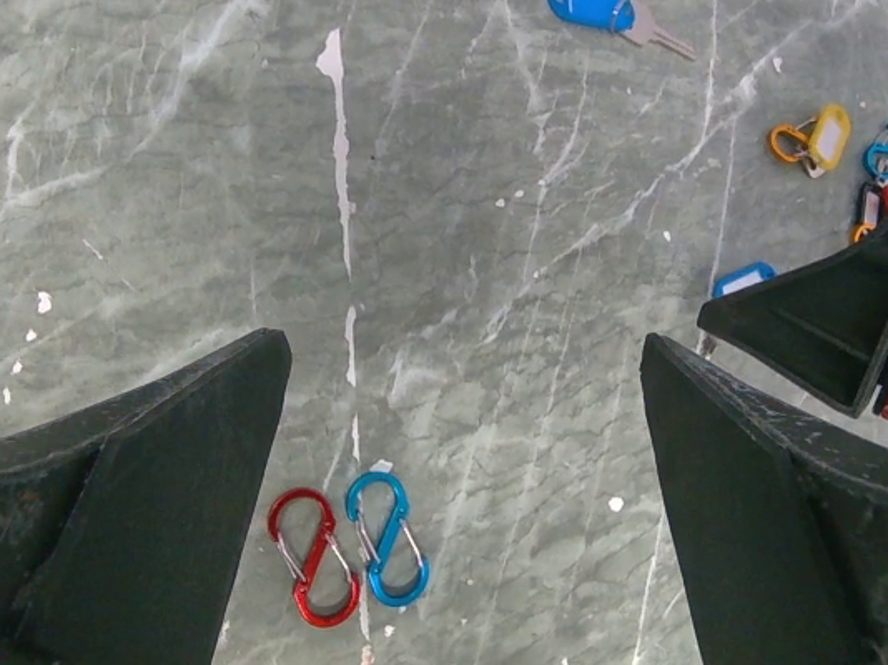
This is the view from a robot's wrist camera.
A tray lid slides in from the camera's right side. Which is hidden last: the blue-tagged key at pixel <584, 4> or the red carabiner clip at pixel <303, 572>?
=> The red carabiner clip
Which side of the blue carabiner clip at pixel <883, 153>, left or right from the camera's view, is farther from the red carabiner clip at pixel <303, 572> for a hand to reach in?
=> Right
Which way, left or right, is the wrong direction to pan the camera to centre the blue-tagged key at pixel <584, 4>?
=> Left
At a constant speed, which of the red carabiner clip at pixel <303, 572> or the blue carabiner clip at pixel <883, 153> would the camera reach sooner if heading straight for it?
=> The red carabiner clip
